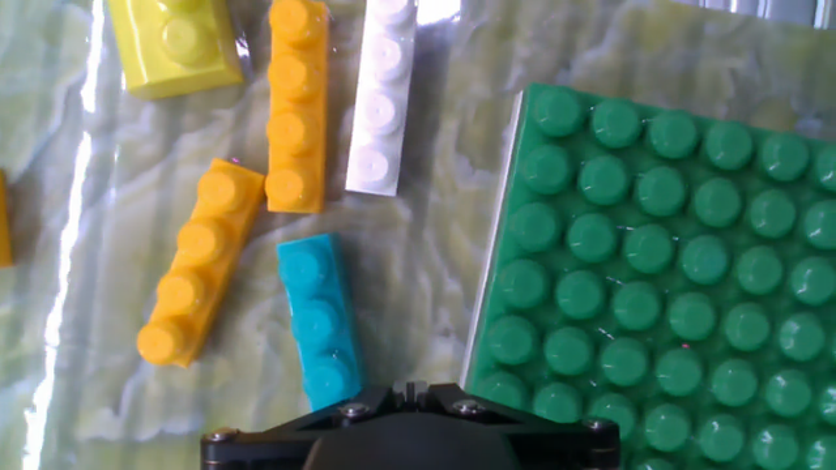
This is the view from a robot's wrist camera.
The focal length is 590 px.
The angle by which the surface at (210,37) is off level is 67 deg.
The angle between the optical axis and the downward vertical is 3 deg.
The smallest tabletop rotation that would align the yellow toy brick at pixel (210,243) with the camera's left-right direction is 68 deg.
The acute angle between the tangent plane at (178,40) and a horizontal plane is 5 deg.
